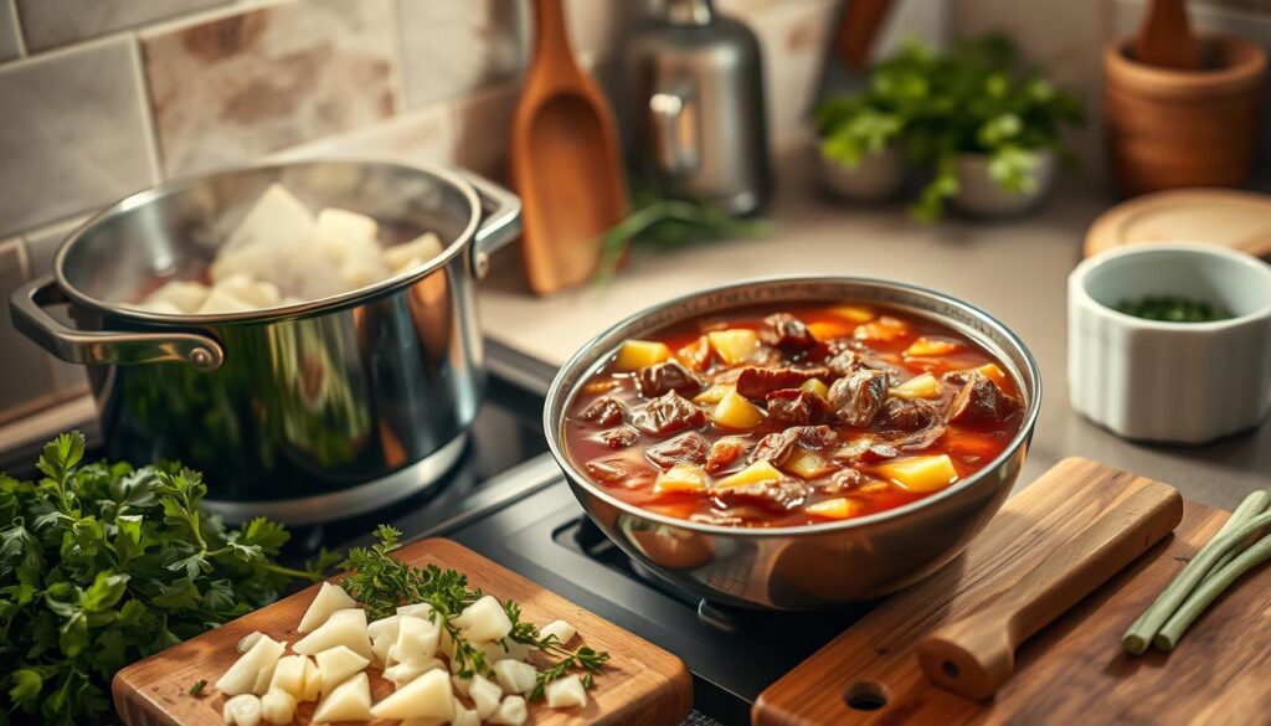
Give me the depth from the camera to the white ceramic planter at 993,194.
~1.76m.

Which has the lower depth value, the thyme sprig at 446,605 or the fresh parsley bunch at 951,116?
The thyme sprig.

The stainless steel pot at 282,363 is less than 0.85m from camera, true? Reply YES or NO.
NO.

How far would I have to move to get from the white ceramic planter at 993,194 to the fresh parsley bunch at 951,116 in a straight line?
~0.07m.

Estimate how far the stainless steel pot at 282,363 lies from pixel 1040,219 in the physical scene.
~0.70m.

